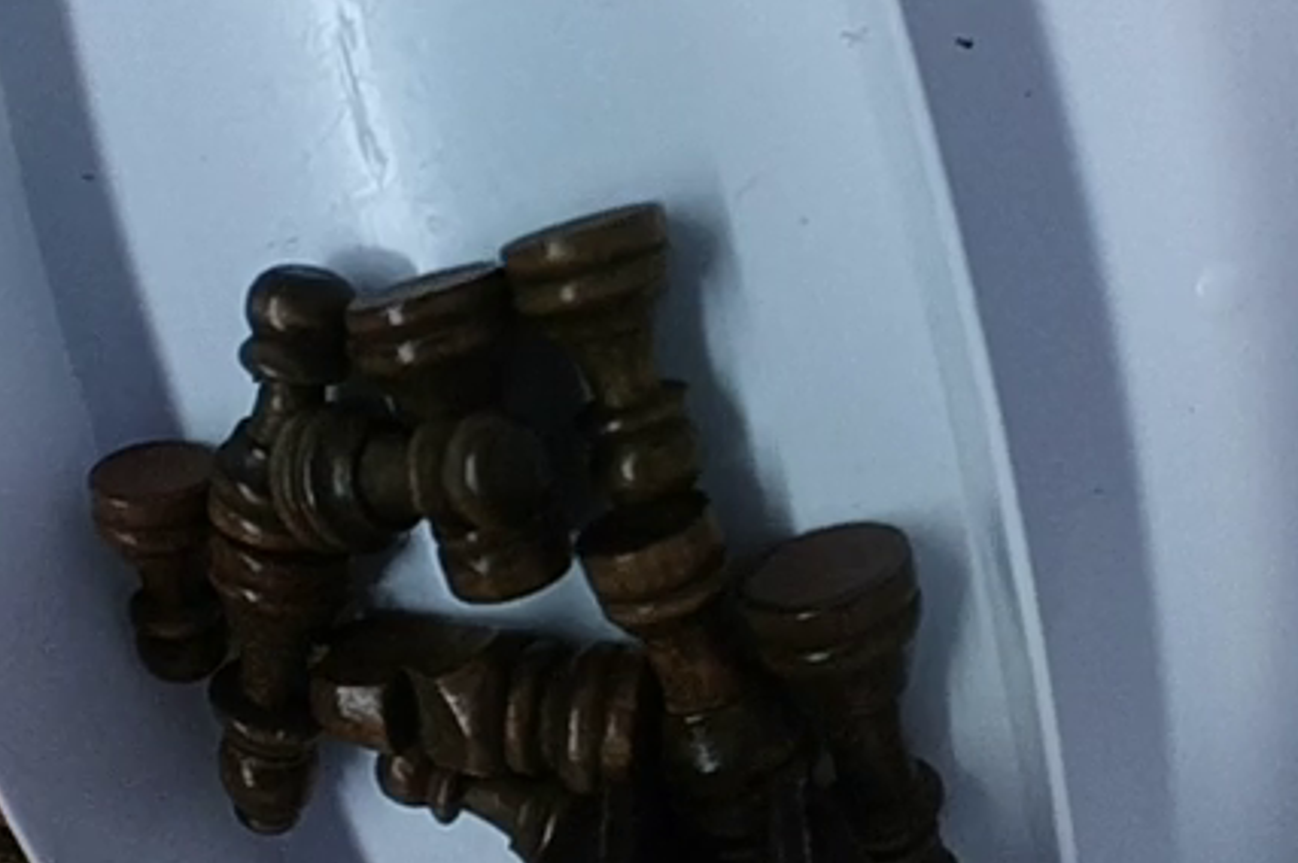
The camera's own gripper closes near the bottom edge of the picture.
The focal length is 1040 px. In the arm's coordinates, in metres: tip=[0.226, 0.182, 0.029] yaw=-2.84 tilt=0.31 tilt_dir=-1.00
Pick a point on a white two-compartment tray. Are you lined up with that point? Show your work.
White two-compartment tray: at (1129, 7)
Going straight down, the gripper lands at: (705, 817)
Gap right in the picture ~ 0.040 m
Gap up in the picture ~ 0.080 m
Picture right, in the arm's axes = (cos(yaw), sin(yaw)) = (cos(-2.84), sin(-2.84)) = (-0.955, -0.297)
Picture up, in the arm's axes = (-sin(yaw), cos(yaw)) = (0.297, -0.955)
Move = gap right * picture right + gap up * picture up = 0.040 * (-0.955, -0.297) + 0.080 * (0.297, -0.955) = (-0.014, -0.088) m
Goal = tip + move = (0.226, 0.182) + (-0.014, -0.088) = (0.212, 0.094) m
Length of the move = sqrt((-0.014)**2 + (-0.088)**2) = 0.089 m
Lined up (within 0.02 m)? 0.089 >= 0.02, so no
